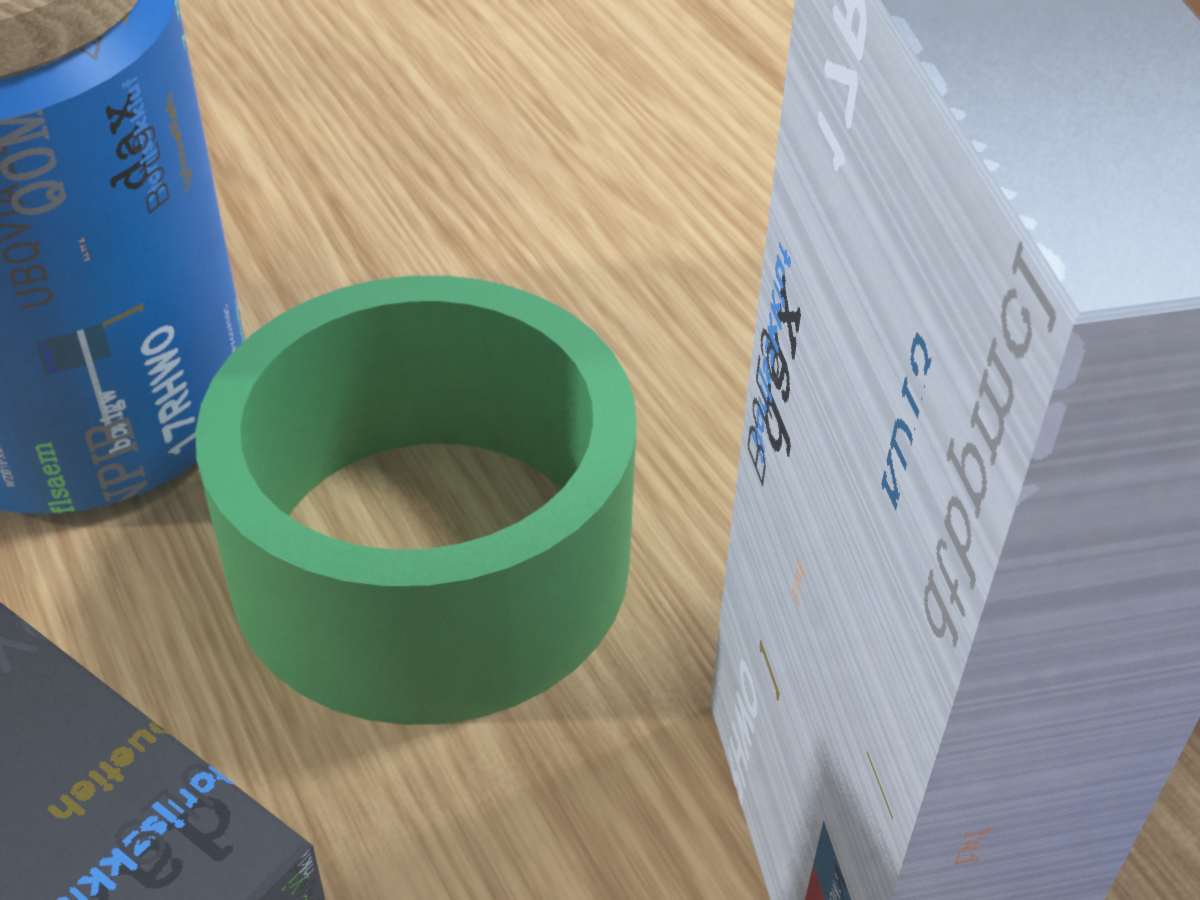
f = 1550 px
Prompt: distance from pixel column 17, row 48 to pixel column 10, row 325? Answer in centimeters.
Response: 6.3 cm

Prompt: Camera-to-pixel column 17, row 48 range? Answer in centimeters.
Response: 29.1 cm

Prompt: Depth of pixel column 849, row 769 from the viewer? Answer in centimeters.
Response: 24.3 cm

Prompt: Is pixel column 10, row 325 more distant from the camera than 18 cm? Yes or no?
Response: yes

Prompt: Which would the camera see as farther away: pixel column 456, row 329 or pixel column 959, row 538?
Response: pixel column 456, row 329

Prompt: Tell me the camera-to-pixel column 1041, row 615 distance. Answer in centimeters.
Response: 18.4 cm

